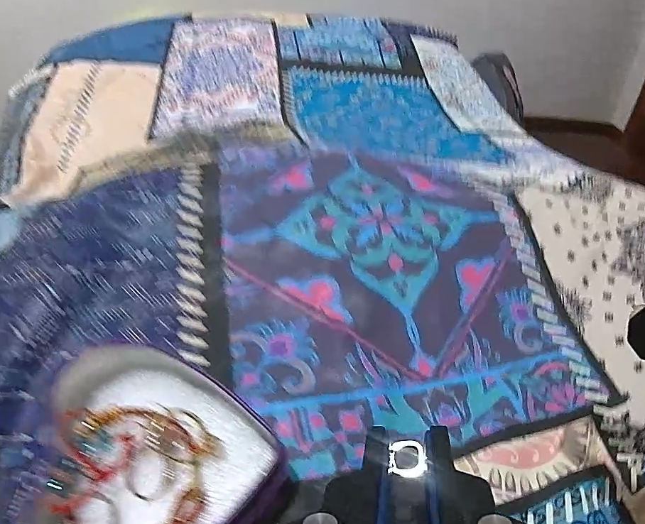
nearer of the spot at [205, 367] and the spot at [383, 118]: the spot at [205, 367]
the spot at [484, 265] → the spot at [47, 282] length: 26cm
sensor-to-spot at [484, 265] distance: 25cm
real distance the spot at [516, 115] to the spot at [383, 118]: 110cm
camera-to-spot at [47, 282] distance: 21cm
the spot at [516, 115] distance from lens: 140cm
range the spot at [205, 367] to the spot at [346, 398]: 7cm
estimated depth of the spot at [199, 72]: 58cm
